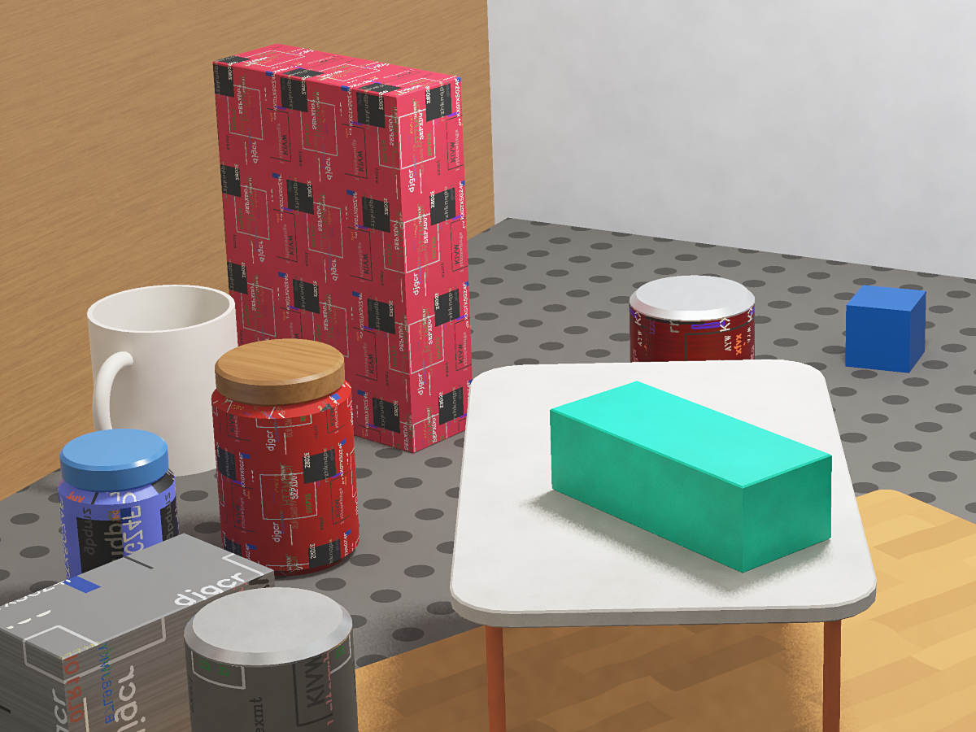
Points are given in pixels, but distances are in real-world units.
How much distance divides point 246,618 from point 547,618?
145 millimetres

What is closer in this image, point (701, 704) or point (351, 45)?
point (701, 704)

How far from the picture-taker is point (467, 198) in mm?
4631

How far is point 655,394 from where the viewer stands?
1228 millimetres

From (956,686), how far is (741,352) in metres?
0.297

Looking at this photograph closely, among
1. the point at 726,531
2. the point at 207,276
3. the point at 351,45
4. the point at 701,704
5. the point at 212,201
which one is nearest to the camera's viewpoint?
the point at 726,531

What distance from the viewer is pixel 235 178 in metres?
1.679

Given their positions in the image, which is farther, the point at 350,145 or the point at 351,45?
the point at 351,45

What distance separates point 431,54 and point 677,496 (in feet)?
14.937

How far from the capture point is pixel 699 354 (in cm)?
154.4

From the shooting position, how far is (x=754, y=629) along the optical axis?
1392 mm

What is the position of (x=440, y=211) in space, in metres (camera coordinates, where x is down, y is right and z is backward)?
(-0.094, -0.029, -1.613)

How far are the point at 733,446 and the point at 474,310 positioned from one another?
0.740 metres

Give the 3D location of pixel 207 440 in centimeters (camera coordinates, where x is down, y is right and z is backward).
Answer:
(4.5, -17.1, -162.1)

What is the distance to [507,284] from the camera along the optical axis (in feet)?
6.383

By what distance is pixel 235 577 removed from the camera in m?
1.311

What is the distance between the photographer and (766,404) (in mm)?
1323

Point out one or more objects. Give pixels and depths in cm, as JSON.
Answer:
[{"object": "jar", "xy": [285, 455], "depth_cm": 144.7}, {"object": "cube", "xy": [885, 328], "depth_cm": 174.0}]
